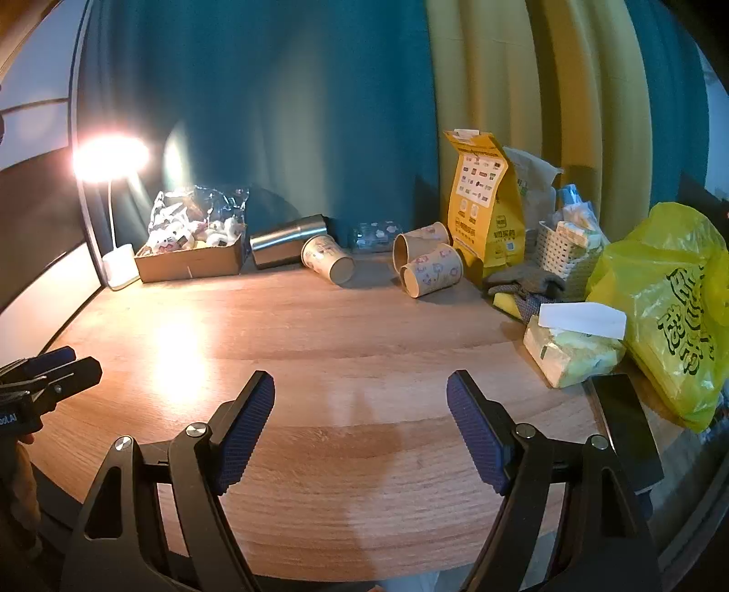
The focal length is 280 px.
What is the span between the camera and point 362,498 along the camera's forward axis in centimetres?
18.2

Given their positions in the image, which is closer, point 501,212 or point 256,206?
point 501,212

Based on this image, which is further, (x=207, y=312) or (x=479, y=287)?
(x=479, y=287)

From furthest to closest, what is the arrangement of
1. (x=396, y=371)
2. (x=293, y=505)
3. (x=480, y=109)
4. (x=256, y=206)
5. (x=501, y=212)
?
(x=256, y=206) → (x=480, y=109) → (x=501, y=212) → (x=396, y=371) → (x=293, y=505)

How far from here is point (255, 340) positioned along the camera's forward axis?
13.90 inches

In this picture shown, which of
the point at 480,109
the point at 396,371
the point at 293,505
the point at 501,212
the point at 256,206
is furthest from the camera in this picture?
the point at 256,206

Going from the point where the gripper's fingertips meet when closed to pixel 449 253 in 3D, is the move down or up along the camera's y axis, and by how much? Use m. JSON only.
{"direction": "up", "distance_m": 0.106}

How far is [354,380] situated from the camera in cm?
29.5

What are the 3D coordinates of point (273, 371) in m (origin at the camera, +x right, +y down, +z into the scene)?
(-0.099, 0.084, 0.306)

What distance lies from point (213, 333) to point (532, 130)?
0.749 m

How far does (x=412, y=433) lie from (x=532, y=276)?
0.265 meters

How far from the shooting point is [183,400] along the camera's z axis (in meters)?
0.257

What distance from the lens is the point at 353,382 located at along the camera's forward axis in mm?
292

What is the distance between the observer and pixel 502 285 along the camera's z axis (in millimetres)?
385

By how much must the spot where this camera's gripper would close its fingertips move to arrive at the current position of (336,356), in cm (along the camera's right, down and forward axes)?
(-2.8, 3.2, 19.8)

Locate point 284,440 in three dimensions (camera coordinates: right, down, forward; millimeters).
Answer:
(-69, 131, 229)

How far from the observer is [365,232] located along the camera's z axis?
56.3cm

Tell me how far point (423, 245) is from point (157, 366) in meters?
0.455

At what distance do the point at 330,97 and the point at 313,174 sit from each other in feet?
0.559

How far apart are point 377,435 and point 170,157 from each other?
645 mm

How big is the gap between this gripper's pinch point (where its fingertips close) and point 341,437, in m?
0.139

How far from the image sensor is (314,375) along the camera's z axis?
0.990ft

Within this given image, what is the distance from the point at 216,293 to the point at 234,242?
105 mm

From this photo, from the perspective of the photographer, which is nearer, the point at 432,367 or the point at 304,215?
the point at 432,367

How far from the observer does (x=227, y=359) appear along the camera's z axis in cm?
32.0

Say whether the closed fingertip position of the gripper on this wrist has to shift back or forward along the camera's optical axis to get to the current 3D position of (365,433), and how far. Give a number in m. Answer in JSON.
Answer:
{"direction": "forward", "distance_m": 0.108}

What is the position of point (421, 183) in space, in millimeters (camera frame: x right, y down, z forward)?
(139, -255, 576)
